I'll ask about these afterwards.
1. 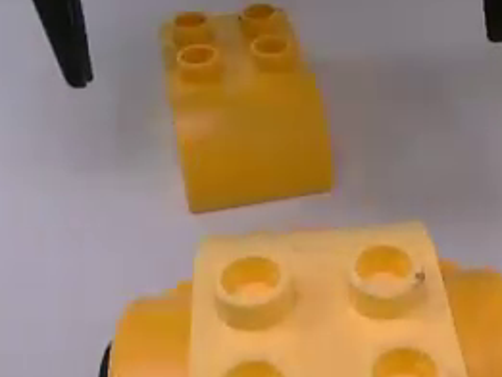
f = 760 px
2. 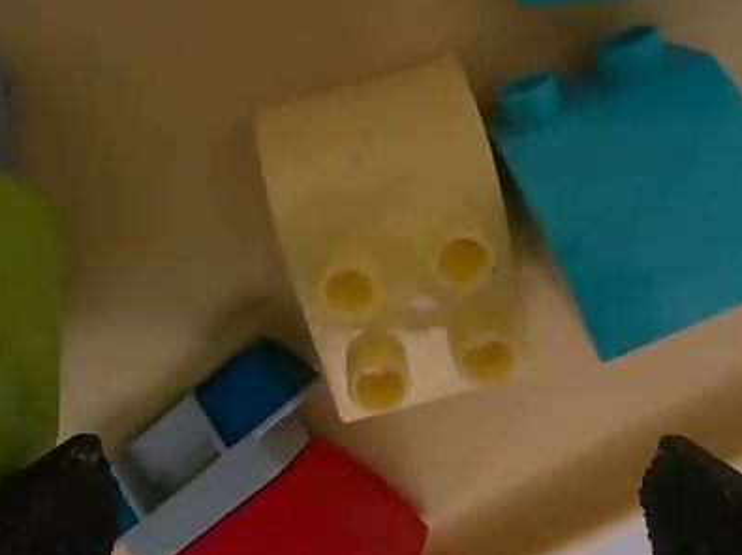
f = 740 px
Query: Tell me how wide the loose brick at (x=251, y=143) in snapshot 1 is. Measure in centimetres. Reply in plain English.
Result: It's about 3.1cm across.
